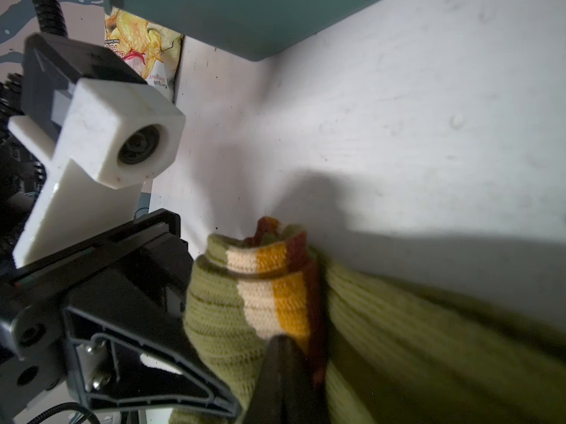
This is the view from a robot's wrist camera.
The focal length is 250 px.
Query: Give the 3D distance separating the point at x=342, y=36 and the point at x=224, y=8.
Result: 5.1 cm
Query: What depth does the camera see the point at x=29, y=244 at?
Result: 10.6 cm
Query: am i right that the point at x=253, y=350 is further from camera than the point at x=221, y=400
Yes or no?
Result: no
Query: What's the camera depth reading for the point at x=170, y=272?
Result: 12.5 cm
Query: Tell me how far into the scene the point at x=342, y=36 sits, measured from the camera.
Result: 9.3 cm
